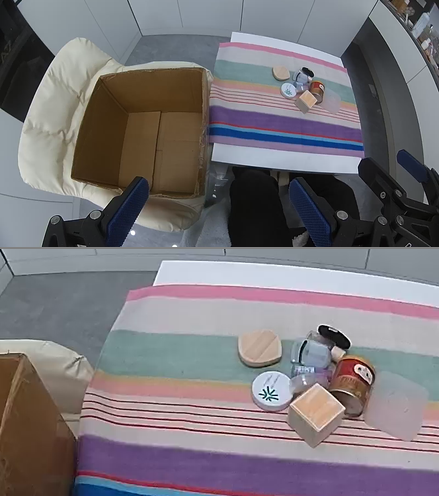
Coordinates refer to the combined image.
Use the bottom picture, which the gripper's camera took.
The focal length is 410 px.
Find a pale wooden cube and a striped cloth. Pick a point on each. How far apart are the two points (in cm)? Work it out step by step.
Pale wooden cube: at (317, 415), depth: about 47.2 cm
Striped cloth: at (286, 472), depth: about 48.9 cm
Gap across the image: about 7.7 cm
Depth gap = 48.9 - 47.2 = 1.7 cm
Straight-line distance = sqrt(gap across the image^2 + depth gap^2) = sqrt(7.7^2 + 1.7^2) = 7.9 cm
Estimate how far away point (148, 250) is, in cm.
132.2
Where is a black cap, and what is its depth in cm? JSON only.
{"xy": [334, 337], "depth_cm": 54.1}
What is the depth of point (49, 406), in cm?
46.1
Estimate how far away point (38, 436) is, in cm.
43.3
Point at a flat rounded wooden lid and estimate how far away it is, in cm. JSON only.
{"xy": [259, 350], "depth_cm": 56.7}
